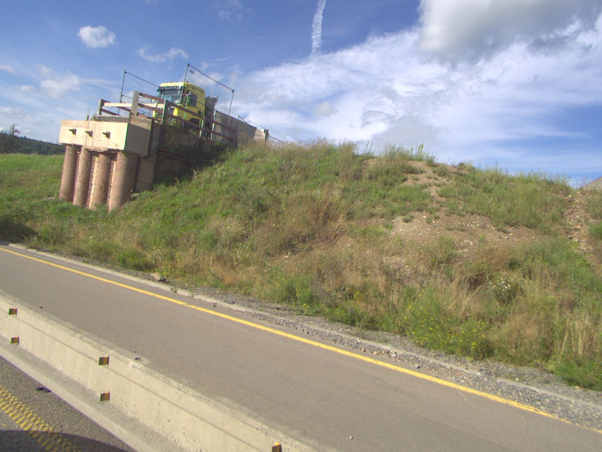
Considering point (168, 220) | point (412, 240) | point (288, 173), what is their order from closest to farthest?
point (412, 240) → point (168, 220) → point (288, 173)

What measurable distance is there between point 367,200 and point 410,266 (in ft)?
14.4

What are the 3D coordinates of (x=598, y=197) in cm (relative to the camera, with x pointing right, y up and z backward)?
(1142, 104, -1420)

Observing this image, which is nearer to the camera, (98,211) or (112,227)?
(112,227)

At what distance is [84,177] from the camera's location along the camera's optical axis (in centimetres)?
1920

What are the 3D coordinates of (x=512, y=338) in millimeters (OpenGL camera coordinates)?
(3368, -1713, -5827)

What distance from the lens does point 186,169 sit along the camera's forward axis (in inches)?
780

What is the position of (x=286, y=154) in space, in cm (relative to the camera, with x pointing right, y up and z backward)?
(-71, 339, -1858)

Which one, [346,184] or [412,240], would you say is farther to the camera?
[346,184]

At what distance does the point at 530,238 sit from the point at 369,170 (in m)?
6.19

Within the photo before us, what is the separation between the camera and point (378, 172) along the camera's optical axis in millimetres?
15049

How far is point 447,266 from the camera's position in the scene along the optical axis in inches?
381

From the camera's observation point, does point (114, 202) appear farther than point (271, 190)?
Yes

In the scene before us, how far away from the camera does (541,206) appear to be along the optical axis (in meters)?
14.6

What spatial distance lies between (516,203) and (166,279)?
1256 centimetres

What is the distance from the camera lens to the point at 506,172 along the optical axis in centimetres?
1697

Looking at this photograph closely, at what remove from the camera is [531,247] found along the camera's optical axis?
1026 centimetres

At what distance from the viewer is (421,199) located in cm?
1251

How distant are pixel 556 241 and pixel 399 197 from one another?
506 centimetres

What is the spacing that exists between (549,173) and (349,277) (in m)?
12.2

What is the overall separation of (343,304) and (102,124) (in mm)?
16485

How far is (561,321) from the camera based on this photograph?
590cm

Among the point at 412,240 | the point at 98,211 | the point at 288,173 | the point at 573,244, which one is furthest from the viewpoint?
the point at 98,211
